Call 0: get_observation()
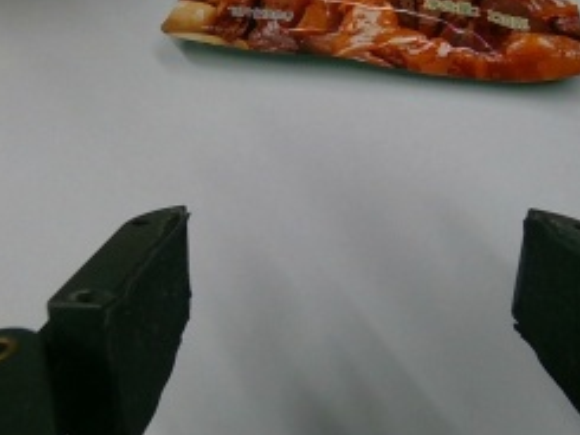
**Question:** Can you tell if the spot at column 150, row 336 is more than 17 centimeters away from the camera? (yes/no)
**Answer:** no

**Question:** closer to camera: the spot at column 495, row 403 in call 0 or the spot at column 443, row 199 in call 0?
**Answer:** the spot at column 495, row 403 in call 0

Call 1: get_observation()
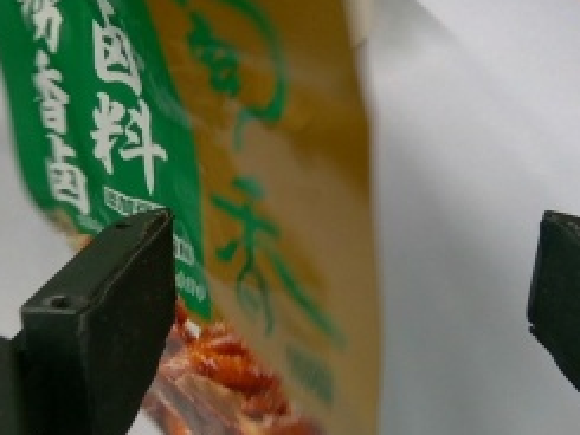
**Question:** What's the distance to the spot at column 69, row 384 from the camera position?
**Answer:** around 6.7 centimeters

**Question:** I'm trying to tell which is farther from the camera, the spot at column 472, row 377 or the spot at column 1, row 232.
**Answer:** the spot at column 1, row 232

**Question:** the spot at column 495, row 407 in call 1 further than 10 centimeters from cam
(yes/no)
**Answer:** yes

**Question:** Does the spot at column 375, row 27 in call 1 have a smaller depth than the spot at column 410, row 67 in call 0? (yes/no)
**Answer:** no

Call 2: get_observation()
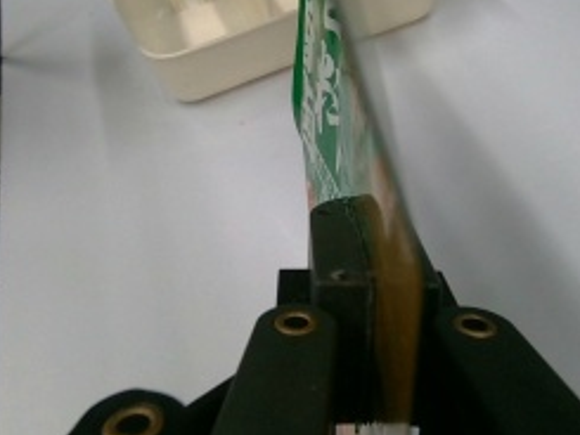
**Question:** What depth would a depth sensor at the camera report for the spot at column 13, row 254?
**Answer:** around 32.9 centimeters

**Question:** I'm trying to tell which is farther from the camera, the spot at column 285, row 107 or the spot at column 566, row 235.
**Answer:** the spot at column 285, row 107

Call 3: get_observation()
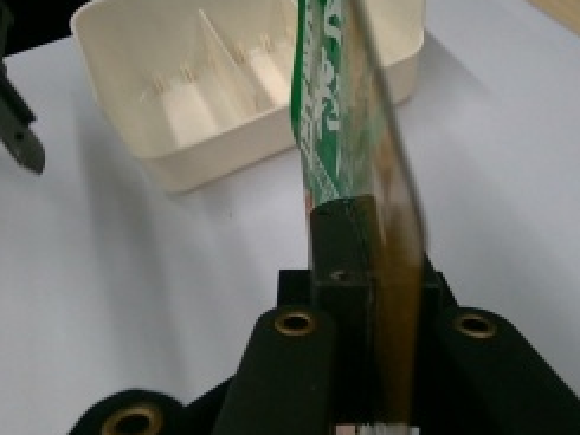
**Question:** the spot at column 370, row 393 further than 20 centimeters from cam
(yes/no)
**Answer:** no

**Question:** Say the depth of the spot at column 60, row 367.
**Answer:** around 31.5 centimeters

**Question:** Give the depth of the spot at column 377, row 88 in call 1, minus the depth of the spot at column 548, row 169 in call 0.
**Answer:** 17.8 centimeters

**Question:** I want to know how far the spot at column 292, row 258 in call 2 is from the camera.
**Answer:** around 29.0 centimeters

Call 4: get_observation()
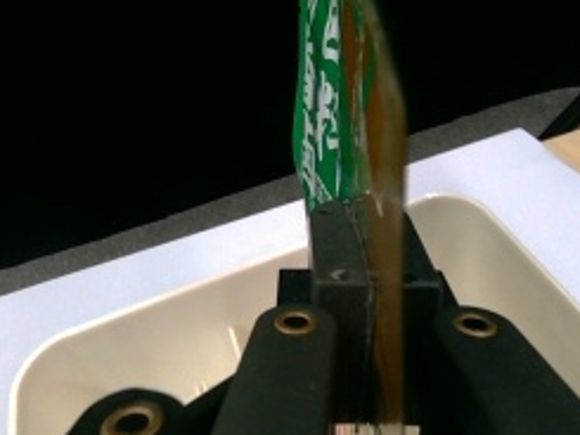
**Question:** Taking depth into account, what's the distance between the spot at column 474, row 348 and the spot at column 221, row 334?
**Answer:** around 22.0 centimeters

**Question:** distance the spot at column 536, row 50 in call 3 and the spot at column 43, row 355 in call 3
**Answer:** around 43.7 centimeters

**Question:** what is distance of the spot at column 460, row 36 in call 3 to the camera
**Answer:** around 45.0 centimeters

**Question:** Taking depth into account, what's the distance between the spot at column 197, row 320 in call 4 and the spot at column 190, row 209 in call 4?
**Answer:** around 85.8 centimeters

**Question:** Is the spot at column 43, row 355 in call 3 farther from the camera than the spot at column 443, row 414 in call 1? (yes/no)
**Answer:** yes

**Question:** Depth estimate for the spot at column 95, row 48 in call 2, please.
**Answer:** around 44.0 centimeters

